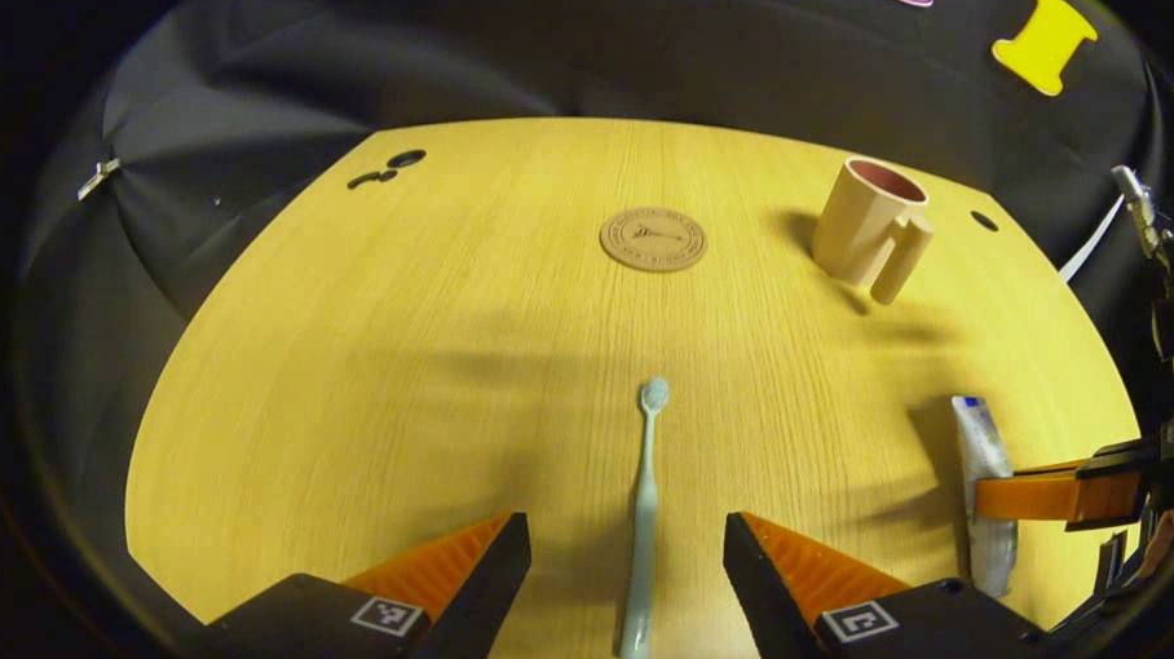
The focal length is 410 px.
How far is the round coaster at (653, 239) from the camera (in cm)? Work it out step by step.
Real span ≈ 9.4 cm
Opposite edges: (599, 239), (706, 239)
Span in pixels = 706 - 599 = 107 px
Distance = focal length · real span / span in pixels = 410 · 9.4 / 107 = 36.0 cm
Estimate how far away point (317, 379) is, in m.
0.22
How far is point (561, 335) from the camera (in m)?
0.27
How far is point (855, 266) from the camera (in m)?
0.31
